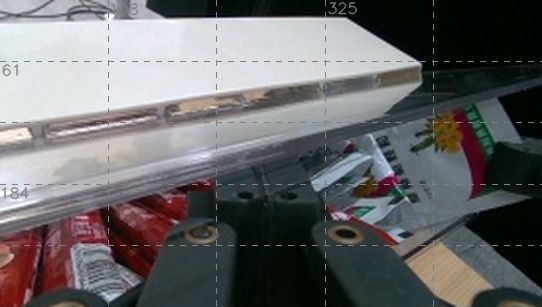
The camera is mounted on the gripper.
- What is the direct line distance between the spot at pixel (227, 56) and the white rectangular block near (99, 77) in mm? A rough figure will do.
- Roughly 66 millimetres in a straight line.
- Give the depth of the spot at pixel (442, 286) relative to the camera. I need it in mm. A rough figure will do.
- Approximately 508 millimetres.
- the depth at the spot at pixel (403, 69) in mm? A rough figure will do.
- Depth: 259 millimetres.
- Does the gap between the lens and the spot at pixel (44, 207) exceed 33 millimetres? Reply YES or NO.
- YES.
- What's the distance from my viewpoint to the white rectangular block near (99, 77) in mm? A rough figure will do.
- It's about 153 millimetres away.
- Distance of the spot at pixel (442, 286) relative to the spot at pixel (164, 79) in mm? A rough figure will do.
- 454 millimetres or so.
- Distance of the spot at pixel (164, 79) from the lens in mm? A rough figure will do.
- 167 millimetres.
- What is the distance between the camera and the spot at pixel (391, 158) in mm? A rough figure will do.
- About 255 millimetres from the camera.
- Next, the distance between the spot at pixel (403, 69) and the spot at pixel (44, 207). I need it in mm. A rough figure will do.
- roughly 225 millimetres
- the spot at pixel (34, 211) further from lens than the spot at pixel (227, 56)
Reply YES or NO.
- NO.
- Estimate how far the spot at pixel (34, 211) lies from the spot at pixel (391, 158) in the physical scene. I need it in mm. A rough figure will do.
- I get 213 millimetres.
